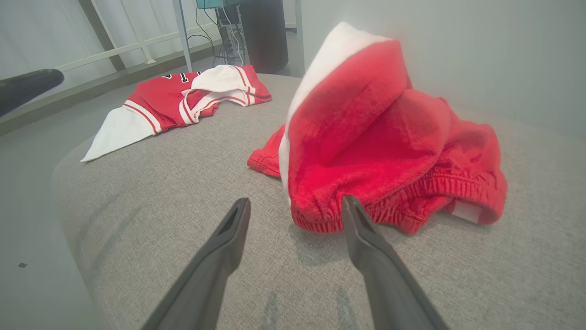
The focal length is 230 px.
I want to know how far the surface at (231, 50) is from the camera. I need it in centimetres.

117.6

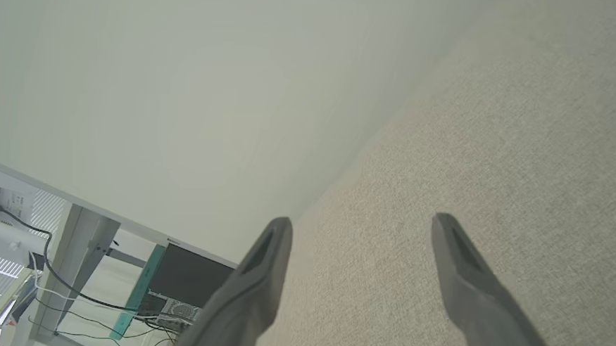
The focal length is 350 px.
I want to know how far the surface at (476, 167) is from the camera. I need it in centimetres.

23.8

